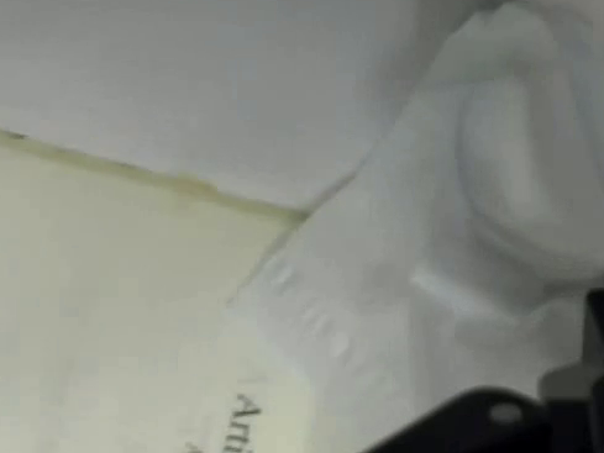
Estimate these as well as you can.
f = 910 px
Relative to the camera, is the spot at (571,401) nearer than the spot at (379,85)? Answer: yep
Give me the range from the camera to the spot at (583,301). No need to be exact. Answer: 162 millimetres from the camera.
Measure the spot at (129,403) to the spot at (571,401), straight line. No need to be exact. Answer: About 147 millimetres, straight-line.
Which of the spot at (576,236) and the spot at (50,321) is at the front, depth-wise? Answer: The nearer one is the spot at (576,236).
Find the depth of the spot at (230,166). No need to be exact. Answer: About 239 millimetres.
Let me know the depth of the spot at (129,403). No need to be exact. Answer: About 248 millimetres.
